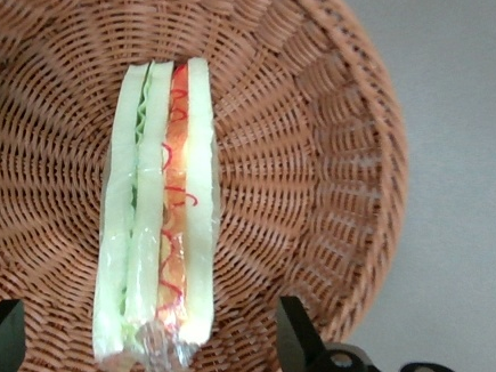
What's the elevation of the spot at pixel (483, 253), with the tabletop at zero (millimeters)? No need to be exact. 0
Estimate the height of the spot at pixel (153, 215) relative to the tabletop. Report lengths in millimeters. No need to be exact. 107
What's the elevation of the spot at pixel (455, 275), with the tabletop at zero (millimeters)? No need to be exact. 0
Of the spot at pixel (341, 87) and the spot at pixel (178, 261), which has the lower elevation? spot at pixel (341, 87)
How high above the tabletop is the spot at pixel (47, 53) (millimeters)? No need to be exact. 20
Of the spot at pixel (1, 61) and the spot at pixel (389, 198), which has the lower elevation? spot at pixel (1, 61)
